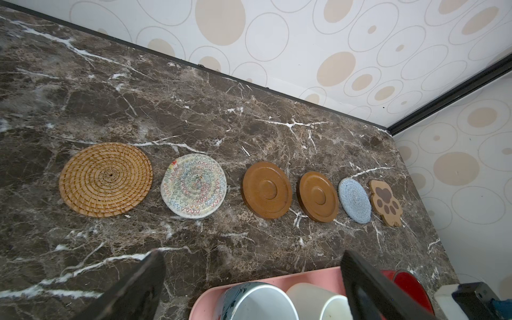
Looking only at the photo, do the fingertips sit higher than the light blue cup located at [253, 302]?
Yes.
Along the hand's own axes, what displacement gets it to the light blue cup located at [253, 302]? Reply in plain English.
0.1cm to the right, 18.1cm down and 7.4cm forward in the hand's frame.
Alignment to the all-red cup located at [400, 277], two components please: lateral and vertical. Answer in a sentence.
That's 24.4cm to the right and 20.4cm down.
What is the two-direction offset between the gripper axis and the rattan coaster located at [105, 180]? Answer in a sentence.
To line the gripper up with the rattan coaster located at [105, 180] in its own frame, it should move 20.7cm to the left and 5.0cm down.
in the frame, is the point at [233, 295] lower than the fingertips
Yes.
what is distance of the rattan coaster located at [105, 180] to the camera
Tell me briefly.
Looks like 25.3cm.
